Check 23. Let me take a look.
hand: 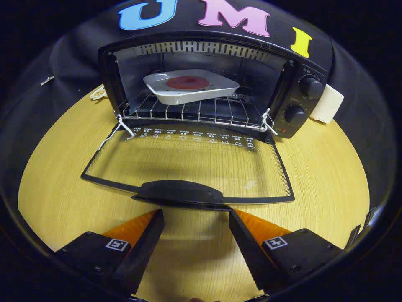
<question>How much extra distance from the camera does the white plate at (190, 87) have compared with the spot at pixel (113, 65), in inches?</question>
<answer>~2.8 inches</answer>
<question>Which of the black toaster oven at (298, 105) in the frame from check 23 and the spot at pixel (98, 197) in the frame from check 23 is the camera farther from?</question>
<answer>the black toaster oven at (298, 105) in the frame from check 23</answer>
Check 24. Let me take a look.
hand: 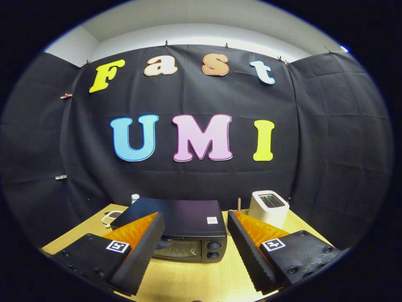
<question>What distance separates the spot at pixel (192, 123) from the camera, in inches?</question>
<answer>~32.5 inches</answer>
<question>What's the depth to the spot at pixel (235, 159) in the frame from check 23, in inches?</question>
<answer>~7.8 inches</answer>
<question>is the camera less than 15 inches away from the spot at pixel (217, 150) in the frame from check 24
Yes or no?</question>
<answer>no</answer>
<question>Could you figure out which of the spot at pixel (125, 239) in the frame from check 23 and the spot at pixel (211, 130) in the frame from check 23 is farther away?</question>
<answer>the spot at pixel (211, 130) in the frame from check 23</answer>
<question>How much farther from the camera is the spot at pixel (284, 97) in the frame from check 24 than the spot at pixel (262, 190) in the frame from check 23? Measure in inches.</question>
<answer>28.1 inches</answer>
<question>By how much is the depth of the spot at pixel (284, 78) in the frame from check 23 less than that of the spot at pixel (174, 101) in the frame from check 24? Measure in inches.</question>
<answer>26.4 inches</answer>
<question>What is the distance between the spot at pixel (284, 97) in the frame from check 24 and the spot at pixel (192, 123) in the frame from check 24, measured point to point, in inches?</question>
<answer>~31.0 inches</answer>
